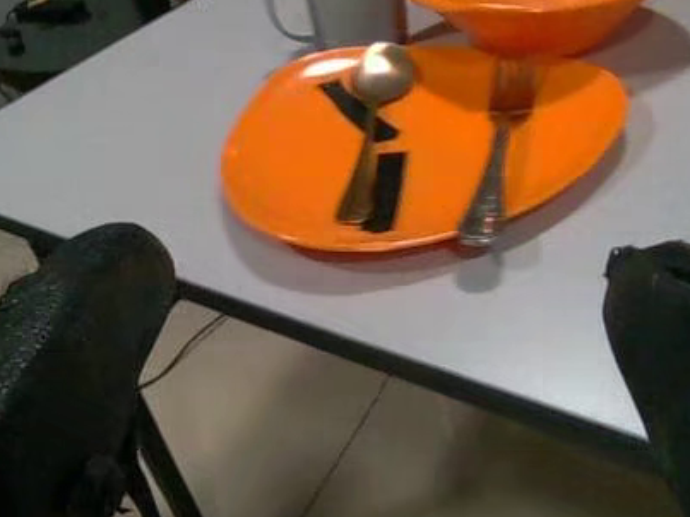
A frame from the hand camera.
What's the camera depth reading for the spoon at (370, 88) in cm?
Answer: 44.7 cm
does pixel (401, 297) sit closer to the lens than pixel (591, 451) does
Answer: nope
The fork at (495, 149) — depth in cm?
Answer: 36.4 cm
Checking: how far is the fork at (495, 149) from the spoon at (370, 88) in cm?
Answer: 11.6 cm
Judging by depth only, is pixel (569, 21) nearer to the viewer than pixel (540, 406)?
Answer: nope
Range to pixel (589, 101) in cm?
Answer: 39.3 cm
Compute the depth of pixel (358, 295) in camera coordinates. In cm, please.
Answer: 32.6 cm
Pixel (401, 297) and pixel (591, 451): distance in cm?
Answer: 10.3 cm
